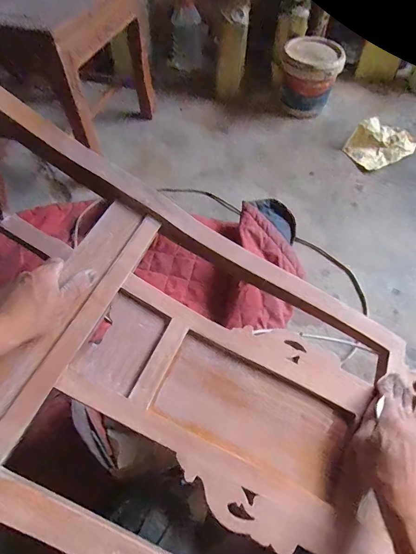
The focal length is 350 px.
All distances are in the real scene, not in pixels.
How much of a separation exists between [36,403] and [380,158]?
1.164m

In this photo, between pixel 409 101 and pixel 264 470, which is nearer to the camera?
pixel 264 470

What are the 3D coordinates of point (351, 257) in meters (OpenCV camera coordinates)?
(0.376, -0.050, 0.923)

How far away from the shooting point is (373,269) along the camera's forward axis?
0.906 m

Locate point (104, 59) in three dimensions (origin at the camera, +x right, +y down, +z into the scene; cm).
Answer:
(-30.0, -63.1, 102.2)

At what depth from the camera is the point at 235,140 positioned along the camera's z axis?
1.125 meters

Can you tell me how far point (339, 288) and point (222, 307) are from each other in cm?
31.5

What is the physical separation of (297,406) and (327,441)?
0.057 m

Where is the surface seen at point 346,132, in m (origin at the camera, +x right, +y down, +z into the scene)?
(0.458, -0.480, 1.169)

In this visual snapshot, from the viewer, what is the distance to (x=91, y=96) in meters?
1.065

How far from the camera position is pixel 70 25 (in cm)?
75.4

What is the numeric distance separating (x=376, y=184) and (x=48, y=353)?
3.449ft

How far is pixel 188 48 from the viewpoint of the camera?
1312mm

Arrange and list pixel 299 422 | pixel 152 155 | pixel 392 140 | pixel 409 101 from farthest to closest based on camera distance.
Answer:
1. pixel 409 101
2. pixel 392 140
3. pixel 152 155
4. pixel 299 422

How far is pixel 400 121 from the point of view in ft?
3.953

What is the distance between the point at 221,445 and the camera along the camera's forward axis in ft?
1.467

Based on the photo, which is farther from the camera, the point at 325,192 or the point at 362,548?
the point at 325,192

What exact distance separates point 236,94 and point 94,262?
41.67 inches

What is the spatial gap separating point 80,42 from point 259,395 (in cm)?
82.4

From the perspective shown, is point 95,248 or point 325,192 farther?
point 325,192

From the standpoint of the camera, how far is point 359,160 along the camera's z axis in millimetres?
1122

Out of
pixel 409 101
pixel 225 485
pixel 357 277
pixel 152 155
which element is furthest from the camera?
pixel 409 101

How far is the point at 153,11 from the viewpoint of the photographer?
4.037 feet
